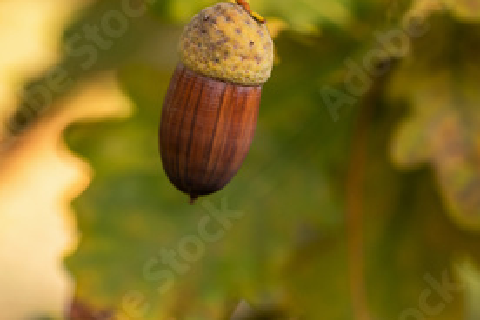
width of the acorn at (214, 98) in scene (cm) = 1.5
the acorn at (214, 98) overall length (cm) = 3.2
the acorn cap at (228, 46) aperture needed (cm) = 1.5
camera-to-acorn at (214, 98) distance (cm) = 22.8
